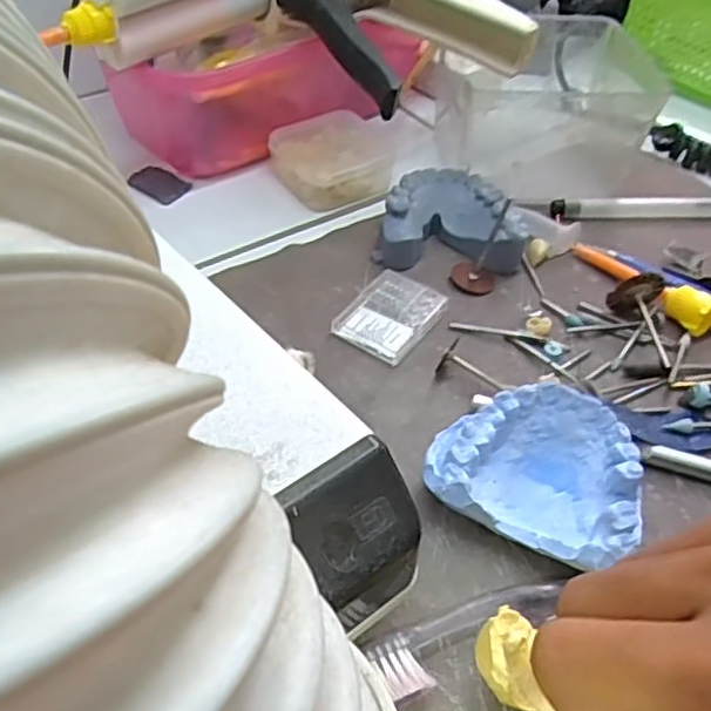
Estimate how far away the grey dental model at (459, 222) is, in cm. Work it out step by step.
Edge pixels: (377, 236), (528, 236)
Physical size: about 7.3 cm
Size in pixels = 528 - 377 = 151 px
Focal length: about 700 px
Depth = focal length * physical size / size in pixels = 700 * 7.3 / 151 = 33.8 cm
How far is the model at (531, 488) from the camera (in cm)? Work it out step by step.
Edge pixels: (422, 477), (643, 477)
Physical size: about 7.6 cm
Size in pixels = 643 - 422 = 221 px
Depth = focal length * physical size / size in pixels = 700 * 7.6 / 221 = 24.1 cm
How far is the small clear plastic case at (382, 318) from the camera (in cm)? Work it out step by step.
Edge pixels: (356, 296), (426, 334)
Physical size: about 3.5 cm
Size in pixels = sqrt((426 - 356)^2 + (334 - 296)^2) = 80 px
Depth = focal length * physical size / size in pixels = 700 * 3.5 / 80 = 30.6 cm
